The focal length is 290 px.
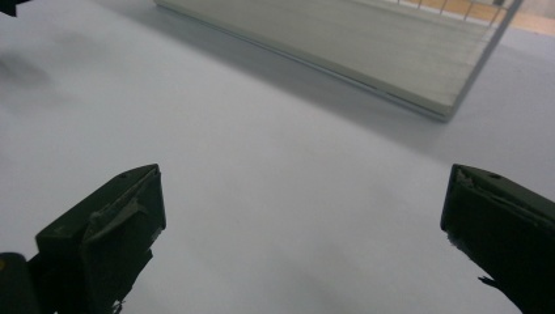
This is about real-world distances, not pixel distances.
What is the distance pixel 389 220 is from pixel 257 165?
0.321 ft

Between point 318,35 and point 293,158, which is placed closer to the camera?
point 293,158

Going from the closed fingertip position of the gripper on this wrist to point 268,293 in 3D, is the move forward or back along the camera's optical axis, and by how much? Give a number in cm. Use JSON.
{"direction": "forward", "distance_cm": 4.4}

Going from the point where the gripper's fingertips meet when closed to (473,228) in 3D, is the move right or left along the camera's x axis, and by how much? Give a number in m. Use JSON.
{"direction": "right", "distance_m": 0.044}

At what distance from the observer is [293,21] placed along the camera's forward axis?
0.320m

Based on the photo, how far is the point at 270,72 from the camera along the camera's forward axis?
28.5cm

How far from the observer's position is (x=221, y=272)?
0.164 meters

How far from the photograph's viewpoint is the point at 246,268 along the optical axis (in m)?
0.165

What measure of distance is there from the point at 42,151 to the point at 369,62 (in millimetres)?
291

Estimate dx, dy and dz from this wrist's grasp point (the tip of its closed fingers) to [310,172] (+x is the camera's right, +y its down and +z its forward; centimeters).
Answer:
(1.6, 0.5, 9.4)

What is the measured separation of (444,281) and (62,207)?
24.6cm

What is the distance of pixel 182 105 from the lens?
0.259 metres

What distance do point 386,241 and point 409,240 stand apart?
0.53 inches

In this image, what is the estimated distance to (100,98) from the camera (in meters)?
0.269

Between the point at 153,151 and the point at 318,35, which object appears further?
the point at 318,35

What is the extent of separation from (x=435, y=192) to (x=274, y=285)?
0.123 m

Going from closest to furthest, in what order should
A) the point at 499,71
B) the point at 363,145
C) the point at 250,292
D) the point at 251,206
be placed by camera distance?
the point at 250,292 → the point at 251,206 → the point at 363,145 → the point at 499,71

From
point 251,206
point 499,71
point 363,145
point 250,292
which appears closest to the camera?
point 250,292

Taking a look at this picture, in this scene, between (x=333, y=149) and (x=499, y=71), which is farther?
(x=499, y=71)

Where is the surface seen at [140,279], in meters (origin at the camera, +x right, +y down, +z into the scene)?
(-0.079, 0.071, 0.163)

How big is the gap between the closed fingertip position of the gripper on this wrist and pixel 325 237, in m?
0.079

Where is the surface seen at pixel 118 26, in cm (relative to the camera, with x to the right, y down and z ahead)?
(-20.2, -16.5, 35.9)

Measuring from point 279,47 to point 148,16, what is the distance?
204 mm

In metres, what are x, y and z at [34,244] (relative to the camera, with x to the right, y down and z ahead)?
(-0.152, 0.055, 0.177)

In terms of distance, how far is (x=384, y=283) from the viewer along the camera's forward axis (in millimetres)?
157

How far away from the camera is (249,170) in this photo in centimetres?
20.9

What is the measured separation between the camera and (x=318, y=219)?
0.183 metres
